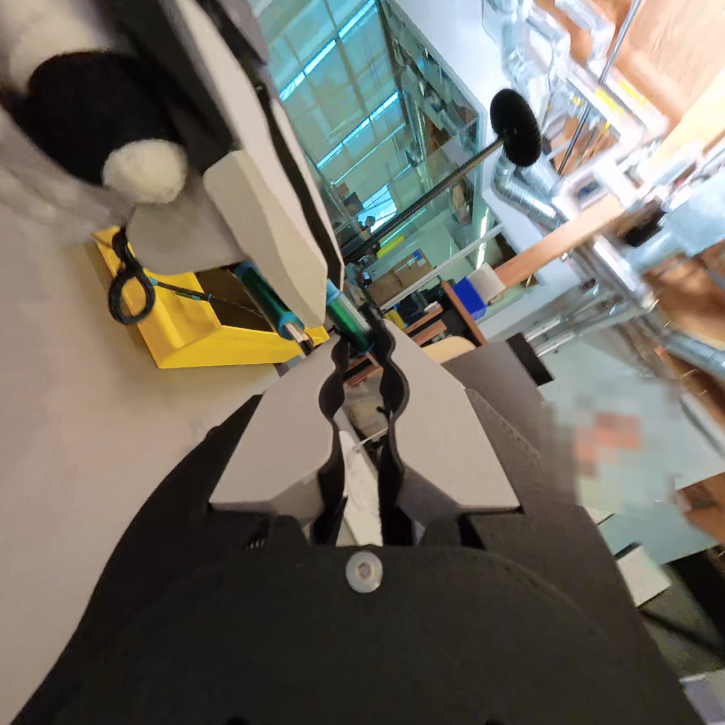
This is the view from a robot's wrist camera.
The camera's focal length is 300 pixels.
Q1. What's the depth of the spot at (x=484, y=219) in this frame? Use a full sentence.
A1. The estimated depth of the spot at (x=484, y=219) from the camera is 4.283 metres.

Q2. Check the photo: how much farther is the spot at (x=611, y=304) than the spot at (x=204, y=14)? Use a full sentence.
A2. Along the depth axis, the spot at (x=611, y=304) lies beyond the spot at (x=204, y=14) by 2.939 metres.

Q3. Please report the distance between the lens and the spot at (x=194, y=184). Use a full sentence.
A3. From where the picture was taken, the spot at (x=194, y=184) is about 0.092 metres away.

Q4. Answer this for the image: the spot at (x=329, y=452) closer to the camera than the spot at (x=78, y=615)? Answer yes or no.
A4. Yes

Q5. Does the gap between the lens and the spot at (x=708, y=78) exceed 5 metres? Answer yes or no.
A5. No

